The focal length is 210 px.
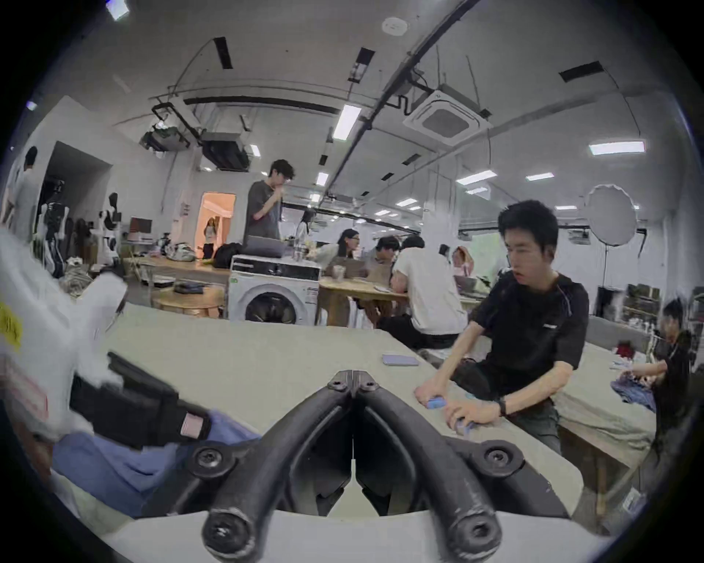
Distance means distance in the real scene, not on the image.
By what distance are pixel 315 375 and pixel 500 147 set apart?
588.4 cm

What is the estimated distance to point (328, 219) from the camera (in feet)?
25.93

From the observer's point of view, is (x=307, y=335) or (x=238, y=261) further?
(x=238, y=261)

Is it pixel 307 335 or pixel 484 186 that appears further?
pixel 484 186

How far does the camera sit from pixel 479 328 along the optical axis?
0.69 metres

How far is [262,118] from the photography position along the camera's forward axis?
4.84 meters

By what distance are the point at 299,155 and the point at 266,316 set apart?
731.5 centimetres

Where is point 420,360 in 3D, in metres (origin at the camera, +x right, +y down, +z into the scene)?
(0.279, 0.321, 0.781)

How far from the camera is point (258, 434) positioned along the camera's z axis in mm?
299

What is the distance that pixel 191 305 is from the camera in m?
1.27

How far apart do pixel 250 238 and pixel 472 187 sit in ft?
24.01

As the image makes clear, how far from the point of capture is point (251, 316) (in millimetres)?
1316

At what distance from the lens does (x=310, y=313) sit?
136.0 cm

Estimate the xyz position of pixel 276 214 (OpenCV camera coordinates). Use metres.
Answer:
(-0.716, -0.635, 1.830)

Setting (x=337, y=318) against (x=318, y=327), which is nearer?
(x=318, y=327)

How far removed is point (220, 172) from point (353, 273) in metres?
6.01

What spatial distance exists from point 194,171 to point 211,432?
22.969ft

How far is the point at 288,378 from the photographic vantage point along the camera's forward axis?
525 mm

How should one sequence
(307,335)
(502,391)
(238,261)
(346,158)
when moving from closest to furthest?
(502,391), (307,335), (238,261), (346,158)

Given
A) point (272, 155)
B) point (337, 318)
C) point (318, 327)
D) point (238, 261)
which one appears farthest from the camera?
point (272, 155)

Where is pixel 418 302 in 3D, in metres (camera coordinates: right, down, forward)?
(0.423, 0.130, 1.268)

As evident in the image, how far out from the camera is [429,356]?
112.0 cm

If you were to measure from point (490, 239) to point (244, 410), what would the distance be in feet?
17.52
